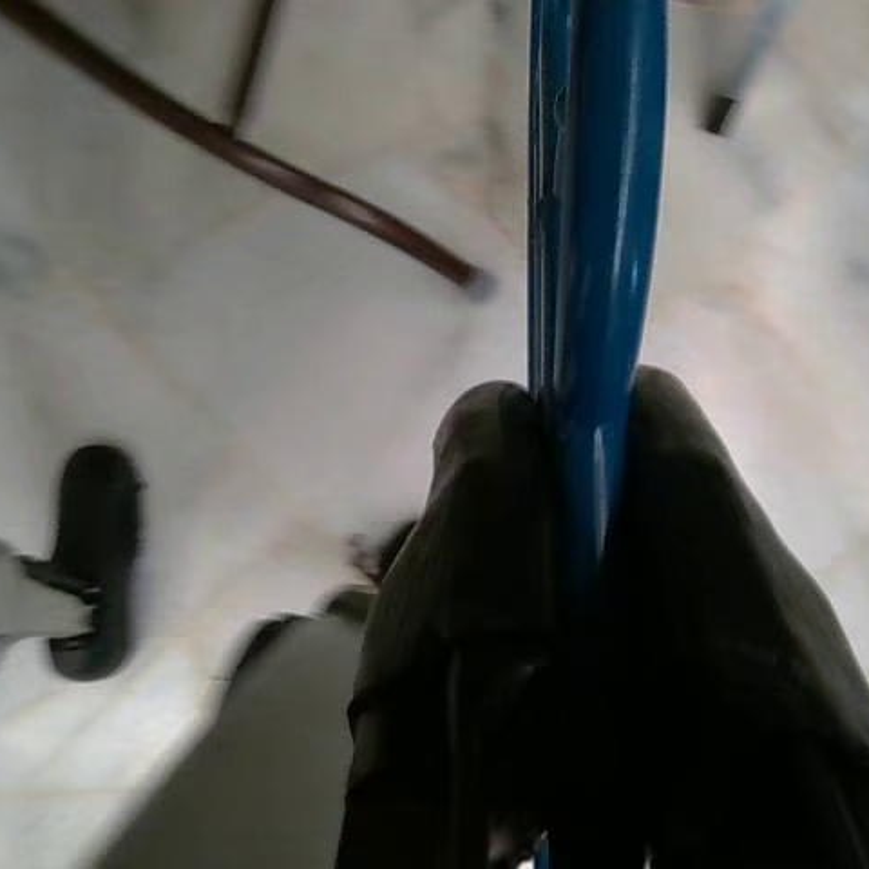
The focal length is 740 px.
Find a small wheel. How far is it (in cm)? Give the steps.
Position in the image: (98, 496)
Endpoints: (85, 678), (103, 444)
Span in pixels = sqrt((103 - 85)^2 + (678 - 444)^2) = 235 px
Real span ≈ 19.0 cm
Distance = focal length * real span / span in pixels = 740 * 19.0 / 235 = 59.8 cm
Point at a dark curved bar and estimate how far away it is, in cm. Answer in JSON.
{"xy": [279, 172], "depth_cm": 49.9}
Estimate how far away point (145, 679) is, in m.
0.609
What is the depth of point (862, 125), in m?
0.636
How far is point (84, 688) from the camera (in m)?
0.610
